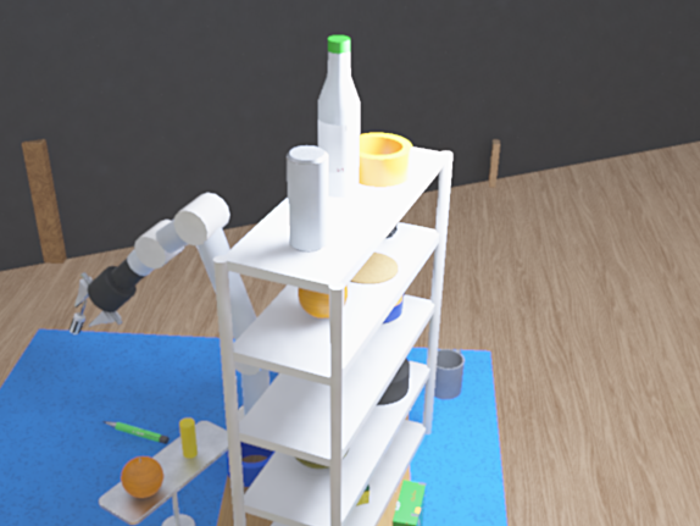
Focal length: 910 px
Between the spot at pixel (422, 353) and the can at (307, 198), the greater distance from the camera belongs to the spot at pixel (422, 353).
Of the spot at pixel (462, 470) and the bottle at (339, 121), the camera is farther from the spot at pixel (462, 470).
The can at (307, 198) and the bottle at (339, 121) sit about 0.6 feet from each other.
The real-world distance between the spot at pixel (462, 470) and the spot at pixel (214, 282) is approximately 1.9 feet.
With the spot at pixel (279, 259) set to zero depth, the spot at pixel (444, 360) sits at 2.4 feet.
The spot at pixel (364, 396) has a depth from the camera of 4.7 feet.
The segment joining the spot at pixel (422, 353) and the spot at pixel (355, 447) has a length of 1.8 feet.
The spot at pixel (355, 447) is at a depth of 5.1 feet.
